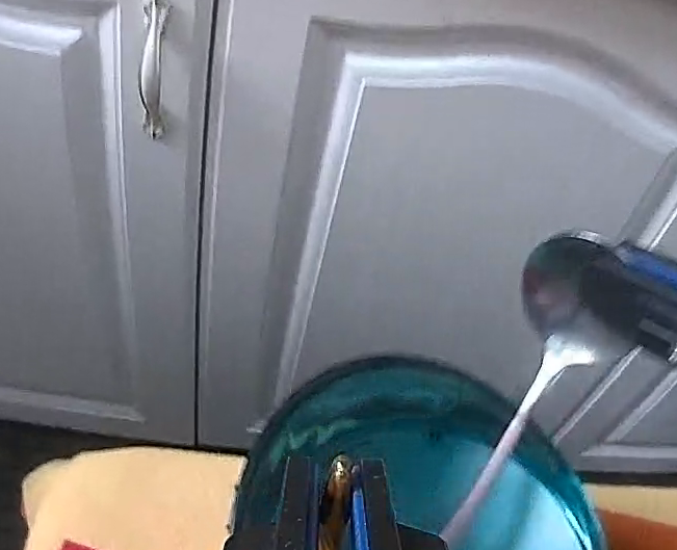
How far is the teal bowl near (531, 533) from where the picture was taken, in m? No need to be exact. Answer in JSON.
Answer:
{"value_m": 0.20}
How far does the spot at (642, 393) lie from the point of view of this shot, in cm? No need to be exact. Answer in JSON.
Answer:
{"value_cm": 70}
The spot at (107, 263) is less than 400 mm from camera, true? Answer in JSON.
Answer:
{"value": false}
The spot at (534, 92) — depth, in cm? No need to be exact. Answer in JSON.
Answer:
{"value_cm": 41}
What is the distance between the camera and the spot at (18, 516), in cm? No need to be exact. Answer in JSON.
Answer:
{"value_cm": 69}
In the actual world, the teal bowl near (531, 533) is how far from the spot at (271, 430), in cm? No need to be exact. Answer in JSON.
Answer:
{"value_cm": 10}
